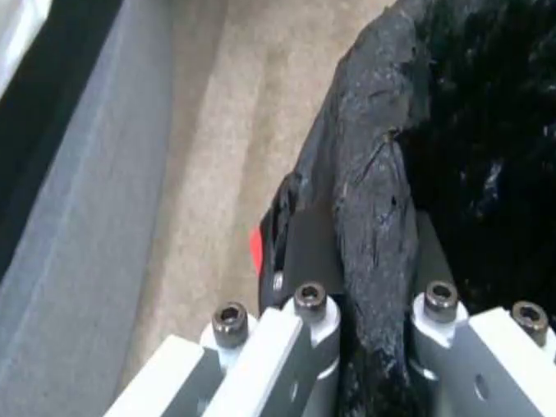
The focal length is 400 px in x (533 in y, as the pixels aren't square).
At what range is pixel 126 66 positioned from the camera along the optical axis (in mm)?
631

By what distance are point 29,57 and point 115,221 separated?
18.3cm

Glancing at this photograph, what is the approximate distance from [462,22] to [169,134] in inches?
26.44

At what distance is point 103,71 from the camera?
58.2cm

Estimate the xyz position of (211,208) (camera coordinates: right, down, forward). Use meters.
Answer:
(-0.104, -0.001, 0.659)

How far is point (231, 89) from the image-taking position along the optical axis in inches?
30.31

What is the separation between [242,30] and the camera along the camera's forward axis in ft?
2.754

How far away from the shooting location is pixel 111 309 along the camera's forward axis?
0.554 metres

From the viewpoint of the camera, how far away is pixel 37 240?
1.544 ft

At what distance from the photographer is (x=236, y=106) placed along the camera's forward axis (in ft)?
2.447

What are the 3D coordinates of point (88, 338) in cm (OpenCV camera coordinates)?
(-22.9, 11.9, 51.7)

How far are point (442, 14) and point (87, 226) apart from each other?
487mm

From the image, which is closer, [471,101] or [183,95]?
[471,101]

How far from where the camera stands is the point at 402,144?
0.116m

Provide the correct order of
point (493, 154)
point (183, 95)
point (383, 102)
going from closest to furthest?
point (383, 102), point (493, 154), point (183, 95)

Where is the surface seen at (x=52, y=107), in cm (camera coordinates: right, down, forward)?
(-26.5, -9.0, 50.3)

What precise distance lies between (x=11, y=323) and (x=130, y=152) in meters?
0.246

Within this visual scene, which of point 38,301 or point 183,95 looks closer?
point 38,301

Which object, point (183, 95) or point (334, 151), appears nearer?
point (334, 151)

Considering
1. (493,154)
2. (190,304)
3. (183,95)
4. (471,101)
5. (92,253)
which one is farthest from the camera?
(183,95)

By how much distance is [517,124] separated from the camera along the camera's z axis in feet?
0.562

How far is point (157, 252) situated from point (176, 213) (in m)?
0.056
